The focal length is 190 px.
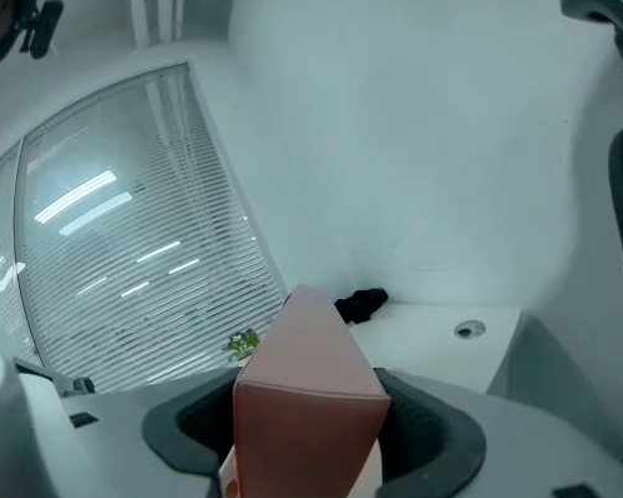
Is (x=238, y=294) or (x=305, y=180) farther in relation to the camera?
(x=305, y=180)

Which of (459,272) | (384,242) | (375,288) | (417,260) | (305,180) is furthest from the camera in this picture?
(305,180)

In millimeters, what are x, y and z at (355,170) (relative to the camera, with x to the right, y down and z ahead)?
(137, -245, 573)

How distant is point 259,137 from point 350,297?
817mm

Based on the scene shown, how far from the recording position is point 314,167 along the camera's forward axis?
739 mm

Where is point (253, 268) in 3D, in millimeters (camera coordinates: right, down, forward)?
(-229, 74, 724)

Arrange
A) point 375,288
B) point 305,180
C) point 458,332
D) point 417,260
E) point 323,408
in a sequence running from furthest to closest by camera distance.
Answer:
1. point 305,180
2. point 375,288
3. point 417,260
4. point 458,332
5. point 323,408

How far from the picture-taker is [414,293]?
53.3cm

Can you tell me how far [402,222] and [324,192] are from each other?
35.1 cm

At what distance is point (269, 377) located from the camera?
0.231ft

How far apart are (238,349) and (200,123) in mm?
1006

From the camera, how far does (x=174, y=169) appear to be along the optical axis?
68.1 centimetres

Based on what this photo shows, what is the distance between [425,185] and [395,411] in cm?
46.9

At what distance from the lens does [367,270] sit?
700 millimetres

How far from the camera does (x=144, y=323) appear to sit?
51.2 centimetres

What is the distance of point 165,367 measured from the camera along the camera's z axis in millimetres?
498

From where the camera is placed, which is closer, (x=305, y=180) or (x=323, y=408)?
(x=323, y=408)

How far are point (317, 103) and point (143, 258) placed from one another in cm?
81.9

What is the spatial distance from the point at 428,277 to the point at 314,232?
1.552ft

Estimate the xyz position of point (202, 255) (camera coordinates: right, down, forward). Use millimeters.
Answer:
(-412, 18, 657)

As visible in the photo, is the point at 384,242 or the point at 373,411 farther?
the point at 384,242

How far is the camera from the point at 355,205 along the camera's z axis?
24.84 inches

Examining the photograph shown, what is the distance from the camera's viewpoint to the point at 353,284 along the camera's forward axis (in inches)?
31.78
